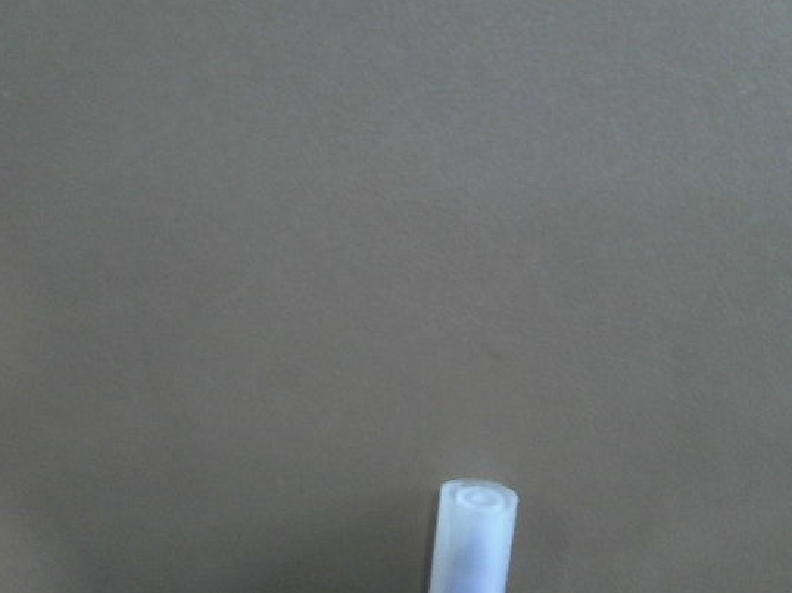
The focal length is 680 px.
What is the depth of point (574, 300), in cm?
13.7
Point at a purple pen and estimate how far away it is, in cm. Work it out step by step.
Pixel: (474, 509)
Edges: (432, 573), (505, 582)
Apparent size = √((505 − 432)² + (582 − 573)²) = 74 px
Physical size ≈ 1.5 cm
Distance from the camera = focal length × physical size / apparent size = 680 × 1.5 / 74 = 13.8 cm
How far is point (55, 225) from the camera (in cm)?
13.3
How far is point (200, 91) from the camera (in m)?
0.13
